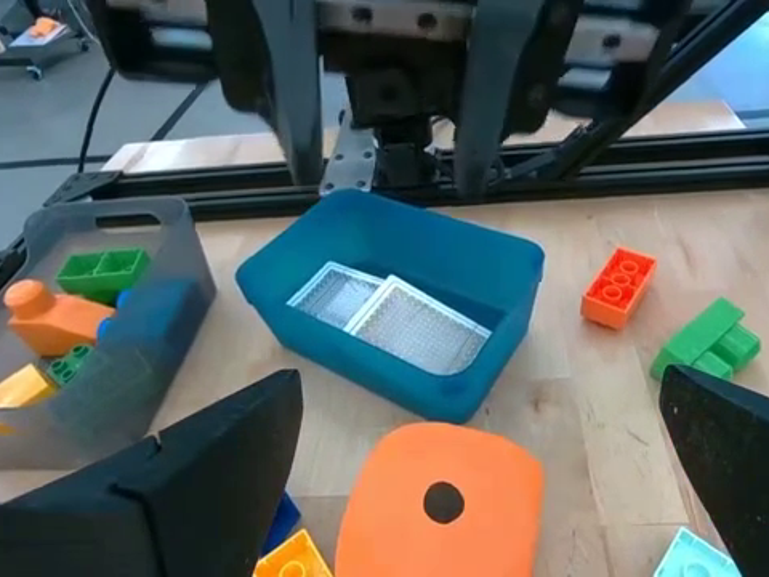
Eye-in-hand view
Quick check: is the blue block at (292, 515) to the right of the end effector?
Answer: No
To bring the blue block at (292, 515) to the teal bin at (467, 263), should the robot move it toward the left or the right side of the image?
Answer: Right
The teal bin at (467, 263) is where the orange dotted foam die at (442, 515) needs to go. Does it have to move closer to the camera or farther from the camera?
Answer: Farther
